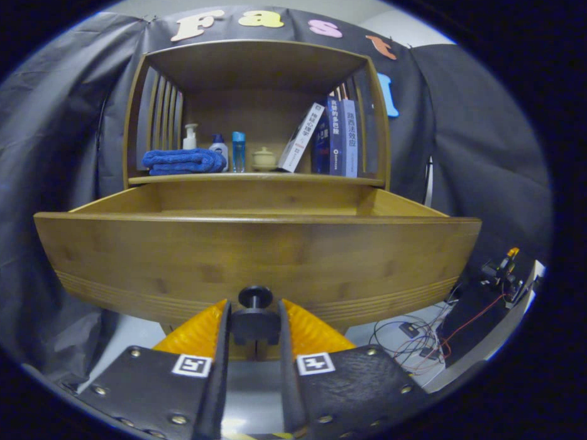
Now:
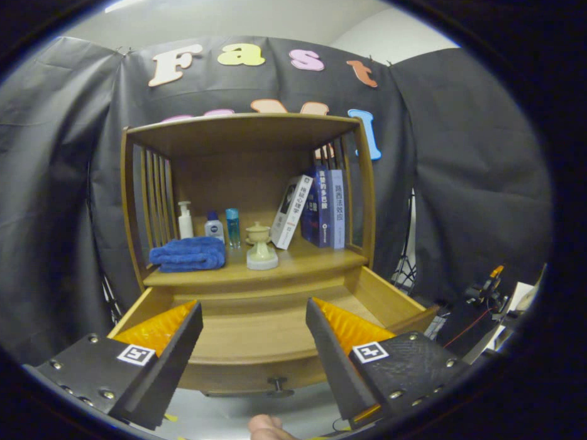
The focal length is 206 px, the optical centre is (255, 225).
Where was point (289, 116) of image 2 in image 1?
[301, 44]
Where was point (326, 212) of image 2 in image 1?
[338, 137]
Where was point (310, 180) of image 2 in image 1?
[321, 108]
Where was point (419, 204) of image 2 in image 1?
[436, 173]
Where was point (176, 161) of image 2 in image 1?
[189, 94]
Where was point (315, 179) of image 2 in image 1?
[326, 107]
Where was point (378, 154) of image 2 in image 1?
[395, 112]
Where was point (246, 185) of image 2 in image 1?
[257, 118]
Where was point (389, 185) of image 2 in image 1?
[406, 144]
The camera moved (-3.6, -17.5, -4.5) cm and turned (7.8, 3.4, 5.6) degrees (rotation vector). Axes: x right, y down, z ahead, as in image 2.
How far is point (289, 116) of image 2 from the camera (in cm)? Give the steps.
Match in image 1: (301, 44)
Lens distortion: too large to triangulate
Depth by eye: about 37.5 cm
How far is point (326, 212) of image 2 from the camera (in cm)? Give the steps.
Match in image 1: (338, 137)
Lens distortion: too large to triangulate
Depth by eye: about 56.8 cm
